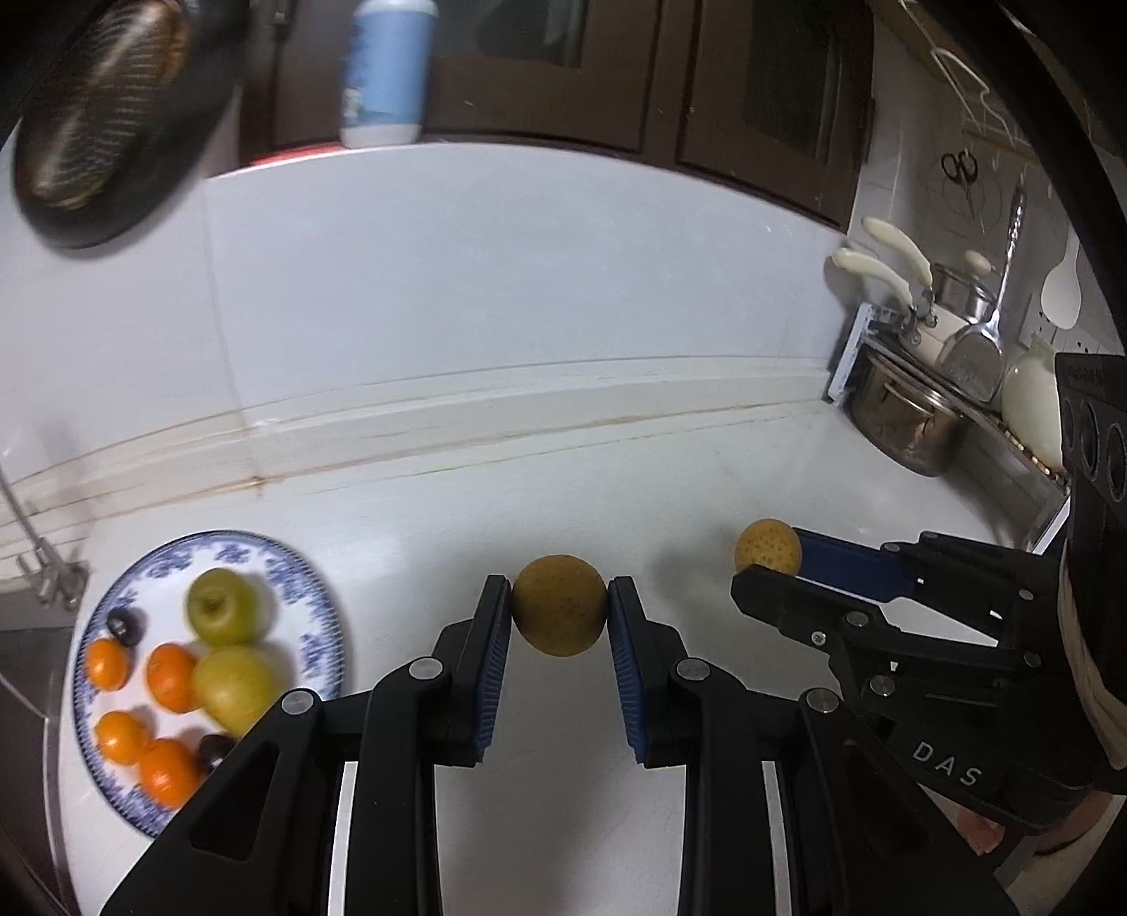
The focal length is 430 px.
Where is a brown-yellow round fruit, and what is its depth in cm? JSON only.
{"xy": [557, 592], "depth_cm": 11.6}
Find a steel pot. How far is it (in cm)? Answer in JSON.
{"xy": [901, 415], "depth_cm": 43.2}
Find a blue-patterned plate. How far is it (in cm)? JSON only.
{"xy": [303, 647], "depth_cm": 20.0}
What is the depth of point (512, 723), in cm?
19.6
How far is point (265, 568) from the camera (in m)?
0.23
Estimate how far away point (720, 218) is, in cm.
33.9
